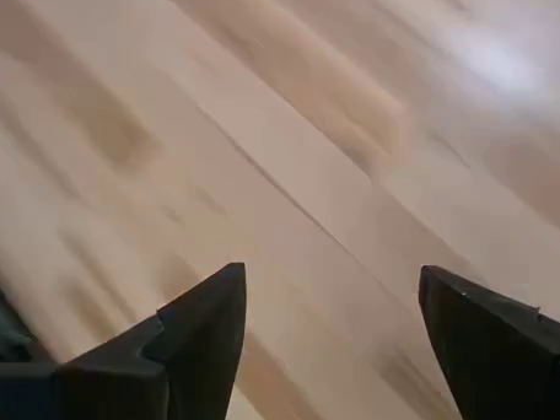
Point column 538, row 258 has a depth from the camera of 20.1 cm.
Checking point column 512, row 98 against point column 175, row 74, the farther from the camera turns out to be point column 175, row 74.
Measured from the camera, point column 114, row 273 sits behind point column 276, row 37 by 7.7 cm.
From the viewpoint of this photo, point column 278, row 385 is 27.5 cm away.
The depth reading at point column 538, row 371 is 5.9 cm.
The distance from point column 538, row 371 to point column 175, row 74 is 30.1 cm.
